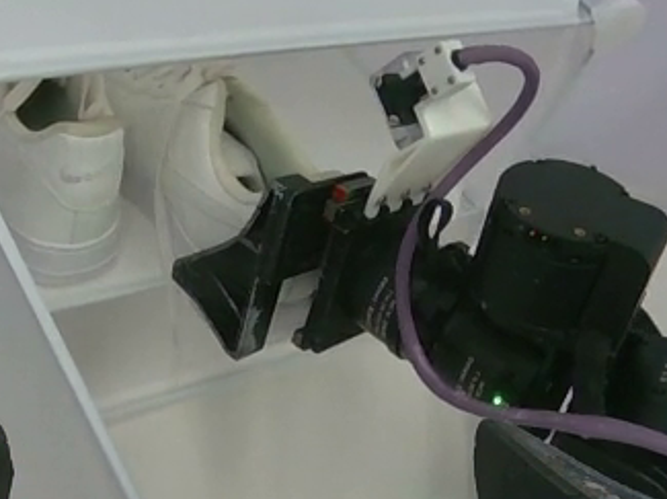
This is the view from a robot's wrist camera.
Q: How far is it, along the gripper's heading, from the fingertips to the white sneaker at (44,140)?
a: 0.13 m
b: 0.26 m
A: b
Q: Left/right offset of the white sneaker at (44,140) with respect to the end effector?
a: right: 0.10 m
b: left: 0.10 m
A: b
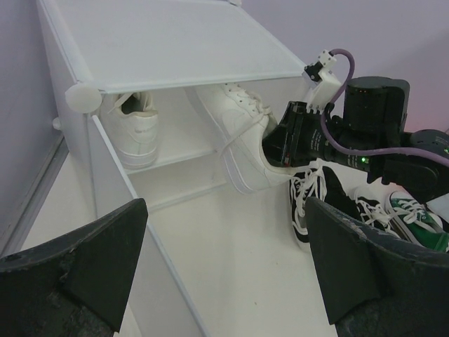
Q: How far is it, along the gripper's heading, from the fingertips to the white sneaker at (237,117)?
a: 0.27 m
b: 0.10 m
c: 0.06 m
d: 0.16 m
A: a
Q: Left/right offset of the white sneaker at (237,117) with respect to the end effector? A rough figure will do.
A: right: 0.02 m
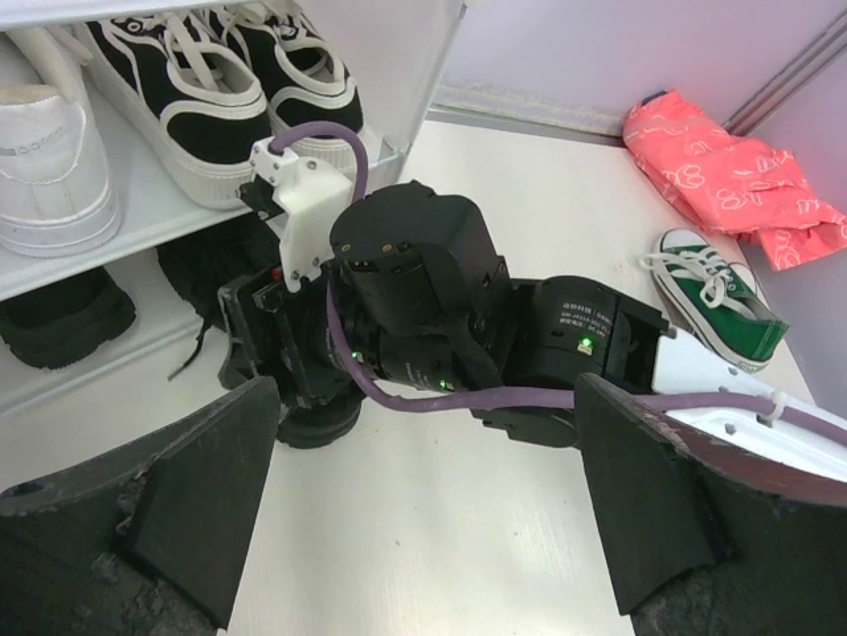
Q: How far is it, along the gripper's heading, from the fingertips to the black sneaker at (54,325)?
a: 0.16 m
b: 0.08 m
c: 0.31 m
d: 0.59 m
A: a
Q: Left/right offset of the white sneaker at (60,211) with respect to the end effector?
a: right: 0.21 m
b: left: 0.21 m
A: b
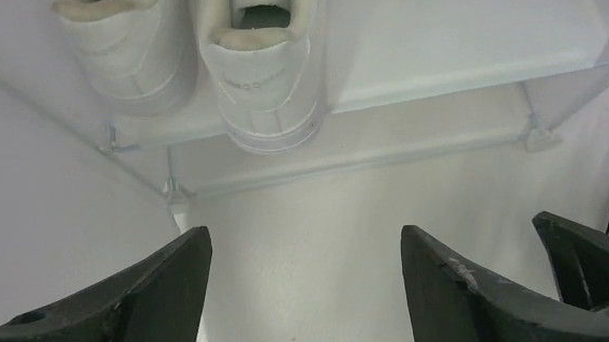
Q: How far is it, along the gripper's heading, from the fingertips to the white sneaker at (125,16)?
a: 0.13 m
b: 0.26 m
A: a
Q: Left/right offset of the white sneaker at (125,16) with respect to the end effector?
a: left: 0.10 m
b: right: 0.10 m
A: a
